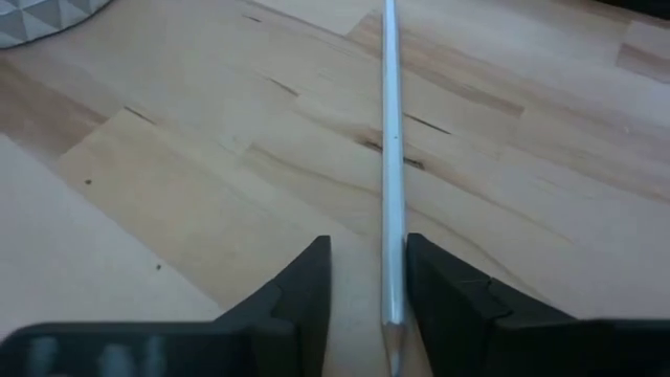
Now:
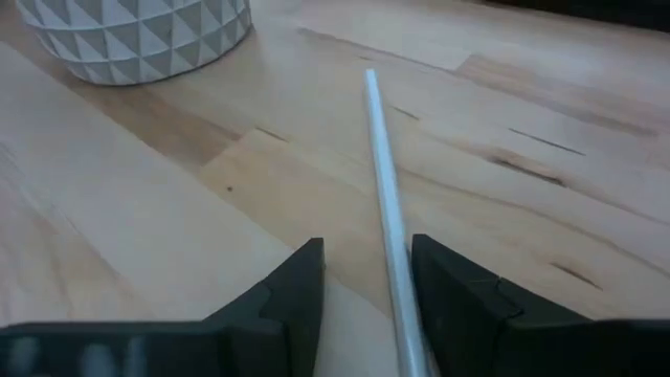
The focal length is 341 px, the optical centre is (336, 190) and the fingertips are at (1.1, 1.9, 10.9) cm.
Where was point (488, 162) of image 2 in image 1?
[356, 145]
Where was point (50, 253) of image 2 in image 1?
out of view
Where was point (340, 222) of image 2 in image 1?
[202, 219]
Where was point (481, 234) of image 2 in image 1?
[333, 222]
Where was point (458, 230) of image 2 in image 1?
[311, 222]
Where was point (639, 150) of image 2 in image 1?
[504, 129]
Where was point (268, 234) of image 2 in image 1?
[127, 234]
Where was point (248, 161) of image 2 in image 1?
[112, 148]
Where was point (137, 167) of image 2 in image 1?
out of view
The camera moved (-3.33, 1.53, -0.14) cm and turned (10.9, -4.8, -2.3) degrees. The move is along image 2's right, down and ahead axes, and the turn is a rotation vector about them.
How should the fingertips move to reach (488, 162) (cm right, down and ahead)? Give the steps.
Match in image 1: (356, 145)
Lens distortion: small
With the camera's turn undone = (356, 145) rotated by (-10.9, 4.8, 2.3) degrees = (385, 211)
Disparity in x = 385 - 488 = -103 px
Pixels from centre = 385 - 336 = 49 px
Depth = (focal length * move right - pixels from centre * move ahead) / disparity = (341 * (-3.33) - 49 * (-0.14)) / (-103) = (-1135.53 - (-6.86)) / (-103) = -1128.67 / (-103) = 11.0 cm
Right of the camera = (x - centre x) * depth / focal length = (488 - 336) * 11.0 / 341 = 4.9 cm
Down from the camera = (y - centre y) * depth / focal length = (162 - 190) * 11.0 / 341 = -0.9 cm
From the fingertips = (right, down, depth) - fingertips = (4.9, -0.9, 11.0) - (1.1, 1.9, 10.9) = (3.8, -2.8, 0.1) cm
Would the fingertips close on that exact spot? no
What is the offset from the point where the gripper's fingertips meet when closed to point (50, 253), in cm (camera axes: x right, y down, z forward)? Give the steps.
Match in image 1: out of view, so can't triangulate
Estimated depth ≈ 9.6 cm
Right of the camera = (x - centre x) * depth / focal length = (50 - 336) * 9.6 / 341 = -8.1 cm
Down from the camera = (y - centre y) * depth / focal length = (253 - 190) * 9.6 / 341 = 1.8 cm
From the fingertips = (right, down, depth) - fingertips = (-8.1, 1.8, 9.6) - (1.1, 1.9, 10.9) = (-9.2, -0.1, -1.3) cm
Would the fingertips close on that exact spot? no
